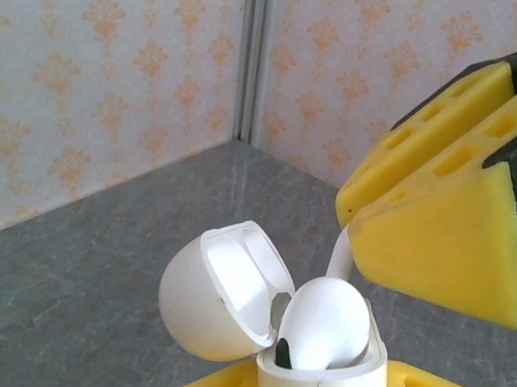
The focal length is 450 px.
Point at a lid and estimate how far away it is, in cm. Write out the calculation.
Pixel: (222, 282)
Opposite edges: (197, 238), (253, 351)
Span in pixels = √((253 − 197)² + (351 − 238)²) = 126 px
Actual span ≈ 1.9 cm
Distance from the camera = focal length × actual span ÷ span in pixels = 450 × 1.9 ÷ 126 = 6.8 cm
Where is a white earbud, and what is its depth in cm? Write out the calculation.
Pixel: (326, 322)
Opposite edges: (281, 323), (369, 323)
Span in pixels = 369 − 281 = 88 px
Actual span ≈ 1.4 cm
Distance from the camera = focal length × actual span ÷ span in pixels = 450 × 1.4 ÷ 88 = 7.2 cm
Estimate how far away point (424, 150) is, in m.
0.12
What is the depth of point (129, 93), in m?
0.63
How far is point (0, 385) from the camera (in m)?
0.38
